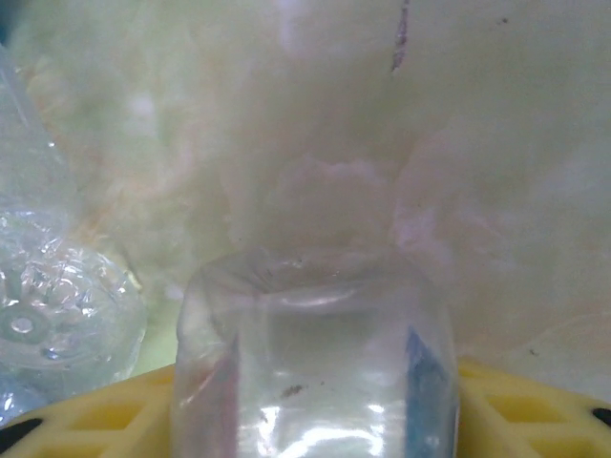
the depth at the point at 315,40, in centimetres? Round it.
10
Let me know the depth of the point at 163,45. Report lengths in centimetres. Round it.
12
Give the depth of the point at 31,122 relative to the camera. Report lengths in centimetres. Round it.
14
distance from camera to the point at 299,243, in centimetres? Round it.
11
Estimate how far the point at 299,243 lies from the point at 163,45 in the physical scene. Report lengths in centimetres. Round it.
8
Quick one: depth of the point at 521,15, in centimetres? Round it.
9
Can you measure the point at 506,107 to the point at 474,281, in centimetres? Round it.
4
